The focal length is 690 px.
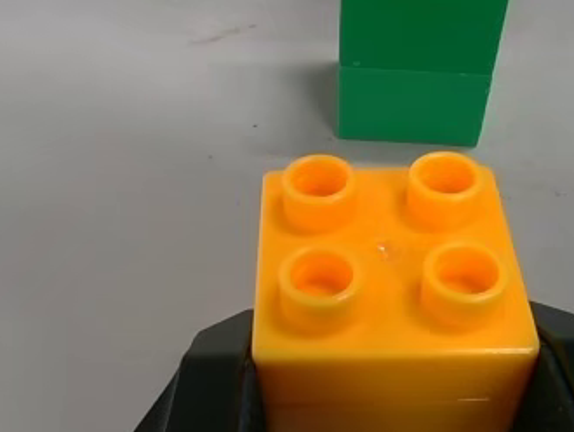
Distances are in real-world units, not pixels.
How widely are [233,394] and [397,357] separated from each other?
1.8cm

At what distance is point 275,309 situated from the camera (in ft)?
0.258

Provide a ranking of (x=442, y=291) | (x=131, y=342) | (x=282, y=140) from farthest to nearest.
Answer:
1. (x=282, y=140)
2. (x=131, y=342)
3. (x=442, y=291)

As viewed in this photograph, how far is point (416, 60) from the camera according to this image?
142 mm

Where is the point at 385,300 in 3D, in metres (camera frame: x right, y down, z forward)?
(0.011, 0.010, 0.079)

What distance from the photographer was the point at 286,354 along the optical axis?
0.243 ft

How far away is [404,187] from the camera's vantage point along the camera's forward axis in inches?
3.67

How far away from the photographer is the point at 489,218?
0.287 ft

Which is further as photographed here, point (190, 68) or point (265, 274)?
point (190, 68)

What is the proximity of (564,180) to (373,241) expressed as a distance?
79 millimetres

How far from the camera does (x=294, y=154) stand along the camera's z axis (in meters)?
0.158

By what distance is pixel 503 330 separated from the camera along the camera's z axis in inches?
2.95

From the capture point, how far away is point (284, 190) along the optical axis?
88mm

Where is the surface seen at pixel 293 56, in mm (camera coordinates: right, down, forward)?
(2, -41, 184)

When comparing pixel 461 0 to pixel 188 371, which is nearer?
pixel 188 371

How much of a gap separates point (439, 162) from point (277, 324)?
0.105ft

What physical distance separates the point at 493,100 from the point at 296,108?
0.156 feet

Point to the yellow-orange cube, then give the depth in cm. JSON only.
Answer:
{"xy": [392, 324], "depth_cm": 7.6}
